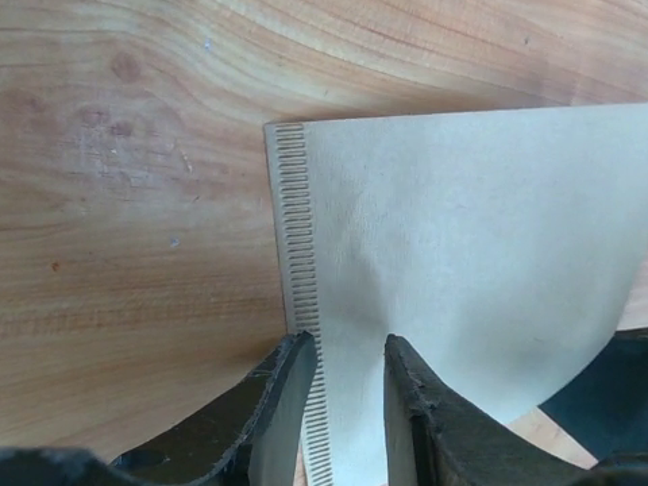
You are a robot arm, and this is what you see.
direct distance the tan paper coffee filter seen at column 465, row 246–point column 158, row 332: 9.4 centimetres
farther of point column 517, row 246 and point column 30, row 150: point column 517, row 246
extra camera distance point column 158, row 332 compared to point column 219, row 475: 6.4 centimetres
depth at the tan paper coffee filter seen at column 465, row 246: 17.6 centimetres
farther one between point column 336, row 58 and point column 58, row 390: point column 336, row 58
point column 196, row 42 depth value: 11.8 centimetres
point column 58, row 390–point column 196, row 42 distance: 7.5 centimetres
